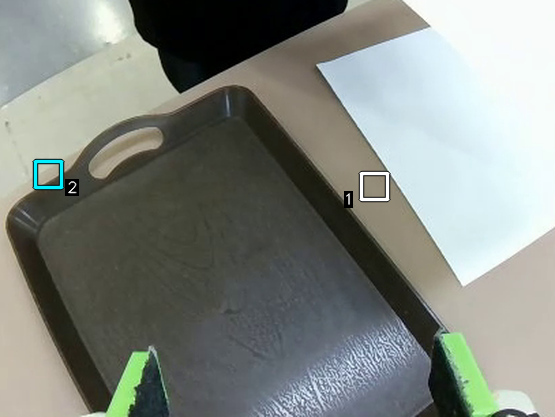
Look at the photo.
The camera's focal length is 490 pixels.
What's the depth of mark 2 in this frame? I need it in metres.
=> 0.475 m
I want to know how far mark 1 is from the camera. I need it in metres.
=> 0.494 m
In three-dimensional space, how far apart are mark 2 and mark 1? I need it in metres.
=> 0.337 m
